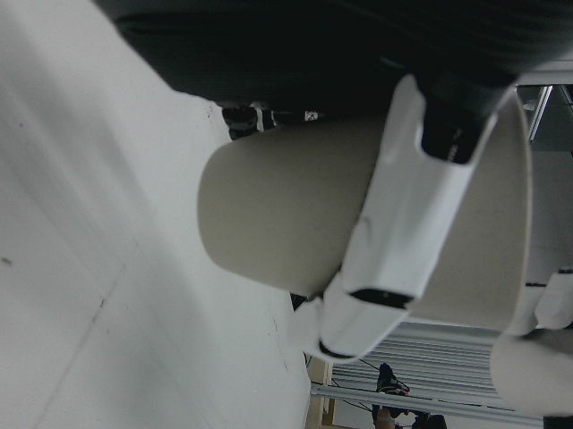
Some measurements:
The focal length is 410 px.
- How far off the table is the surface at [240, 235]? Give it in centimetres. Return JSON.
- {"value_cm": 17.2}
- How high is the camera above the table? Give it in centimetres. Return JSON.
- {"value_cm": 21.3}
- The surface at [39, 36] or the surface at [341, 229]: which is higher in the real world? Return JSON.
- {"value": "surface at [341, 229]"}
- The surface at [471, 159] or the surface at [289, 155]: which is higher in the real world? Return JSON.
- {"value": "surface at [471, 159]"}
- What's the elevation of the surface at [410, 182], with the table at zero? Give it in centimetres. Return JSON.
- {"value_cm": 21.8}
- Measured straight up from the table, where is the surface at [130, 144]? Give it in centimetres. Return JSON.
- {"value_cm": 0.0}
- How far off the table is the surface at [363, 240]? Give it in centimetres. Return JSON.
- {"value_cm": 21.0}
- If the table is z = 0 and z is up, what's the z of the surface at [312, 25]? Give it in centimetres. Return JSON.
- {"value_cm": 20.0}
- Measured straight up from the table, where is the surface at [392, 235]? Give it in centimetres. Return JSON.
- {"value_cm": 21.5}
